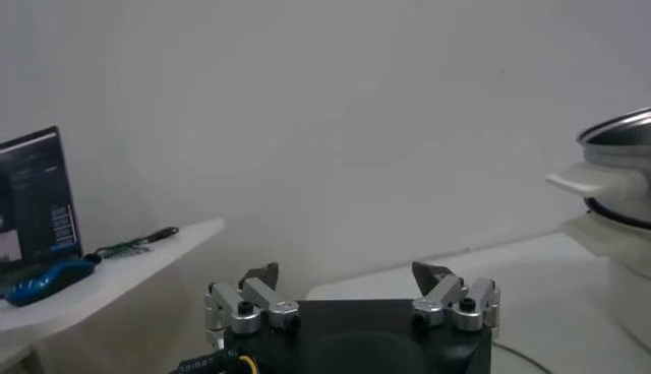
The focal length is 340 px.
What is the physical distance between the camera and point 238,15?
25.72 inches

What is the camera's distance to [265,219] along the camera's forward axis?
0.721 metres

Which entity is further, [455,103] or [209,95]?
[209,95]

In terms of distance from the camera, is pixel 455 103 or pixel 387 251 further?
pixel 387 251

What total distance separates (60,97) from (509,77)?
37.06 inches

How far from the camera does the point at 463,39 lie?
605mm

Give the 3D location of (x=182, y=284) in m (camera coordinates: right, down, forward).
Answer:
(-0.344, 0.221, 0.783)

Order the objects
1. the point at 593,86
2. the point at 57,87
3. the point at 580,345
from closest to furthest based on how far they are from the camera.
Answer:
the point at 580,345
the point at 593,86
the point at 57,87

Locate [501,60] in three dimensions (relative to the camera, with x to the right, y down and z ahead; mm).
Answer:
(315, -236, 603)

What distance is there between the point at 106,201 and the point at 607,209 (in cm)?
91.2

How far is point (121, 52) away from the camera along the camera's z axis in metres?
0.701

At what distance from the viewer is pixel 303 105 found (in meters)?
0.666

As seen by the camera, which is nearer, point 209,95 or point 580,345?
point 580,345

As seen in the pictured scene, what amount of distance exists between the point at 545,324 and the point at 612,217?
170mm

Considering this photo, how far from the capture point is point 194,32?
2.203 ft

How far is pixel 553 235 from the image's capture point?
0.625m

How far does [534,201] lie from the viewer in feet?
2.093

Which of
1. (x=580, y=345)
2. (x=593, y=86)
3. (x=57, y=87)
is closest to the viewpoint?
(x=580, y=345)

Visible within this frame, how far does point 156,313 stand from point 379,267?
55.8 cm

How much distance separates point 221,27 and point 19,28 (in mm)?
464

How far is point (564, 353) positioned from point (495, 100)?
431mm

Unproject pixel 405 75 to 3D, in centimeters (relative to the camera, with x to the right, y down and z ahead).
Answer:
(14.5, -21.6, 63.0)

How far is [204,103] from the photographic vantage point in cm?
69.4
